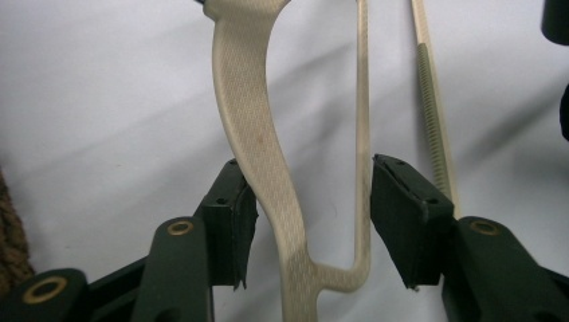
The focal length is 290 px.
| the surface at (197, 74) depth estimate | 17 centimetres. |
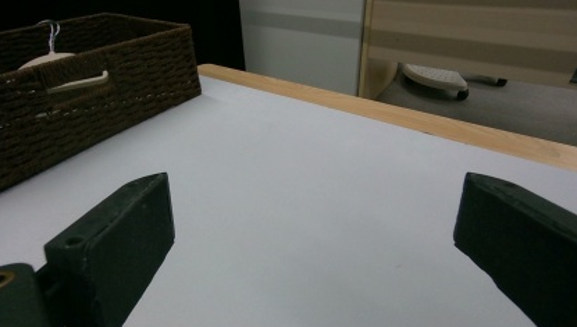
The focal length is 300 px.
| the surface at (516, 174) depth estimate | 34 centimetres. |
